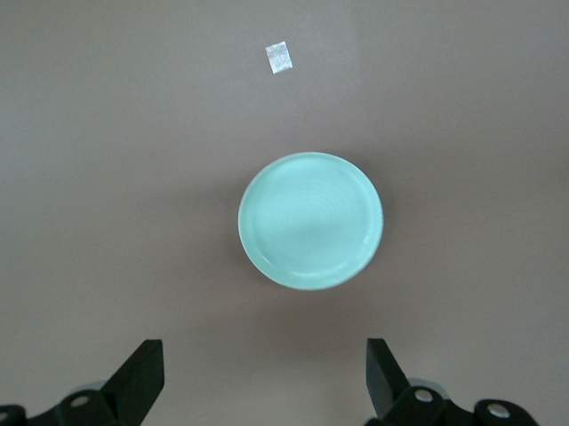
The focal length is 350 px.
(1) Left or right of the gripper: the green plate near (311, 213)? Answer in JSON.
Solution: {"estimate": "right"}
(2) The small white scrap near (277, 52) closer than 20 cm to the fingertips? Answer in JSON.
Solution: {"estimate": false}
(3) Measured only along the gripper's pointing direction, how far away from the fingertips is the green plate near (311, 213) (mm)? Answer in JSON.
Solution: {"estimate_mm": 290}
